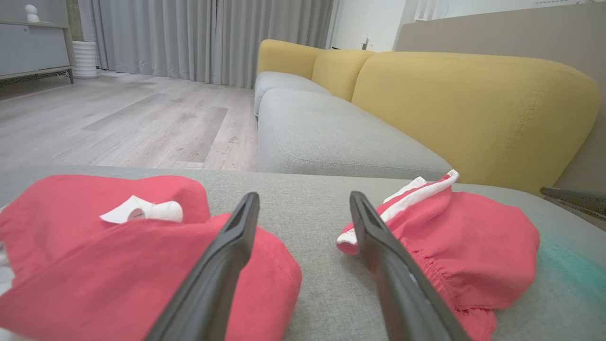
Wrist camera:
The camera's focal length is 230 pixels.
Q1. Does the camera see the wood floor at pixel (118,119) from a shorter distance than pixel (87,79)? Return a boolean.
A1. true

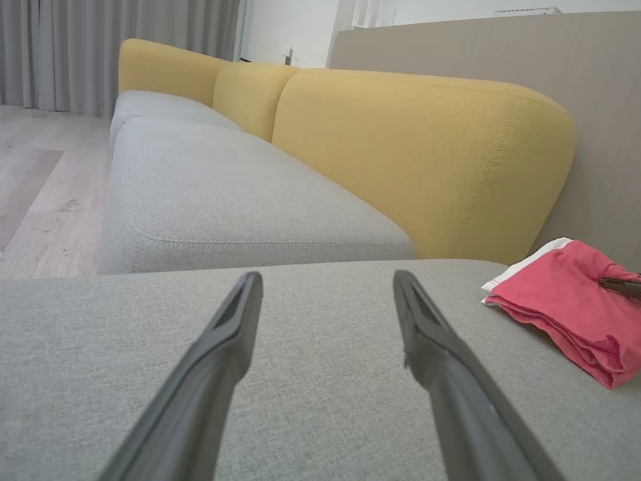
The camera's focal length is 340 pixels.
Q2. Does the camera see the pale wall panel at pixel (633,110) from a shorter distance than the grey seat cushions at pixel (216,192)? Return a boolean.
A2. false

